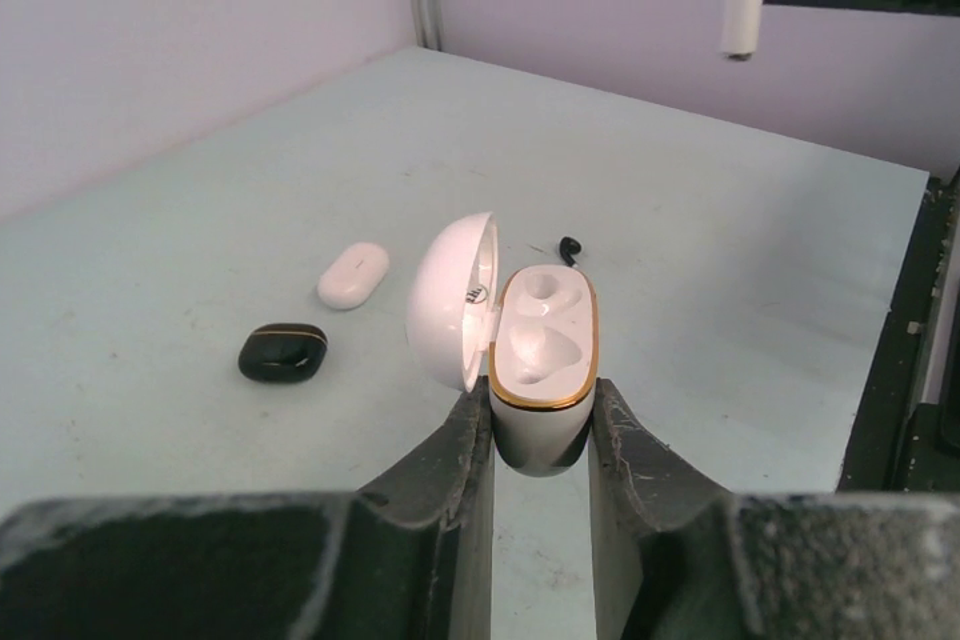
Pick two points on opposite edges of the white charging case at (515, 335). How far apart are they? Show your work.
Real size ≈ 4.9 cm
Opposite edges: (434, 242), (587, 417)
Size in pixels = √((587 − 434)² + (417 − 242)²) = 232 px
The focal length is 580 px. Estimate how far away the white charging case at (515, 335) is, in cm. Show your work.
Distance = focal length × real size ÷ size in pixels = 580 × 4.9 ÷ 232 = 12.2 cm
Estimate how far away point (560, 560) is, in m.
0.297
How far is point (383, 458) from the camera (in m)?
0.341
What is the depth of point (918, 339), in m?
0.421
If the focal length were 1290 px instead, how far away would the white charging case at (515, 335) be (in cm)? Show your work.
Distance = focal length × real size ÷ size in pixels = 1290 × 4.9 ÷ 232 = 27.2 cm
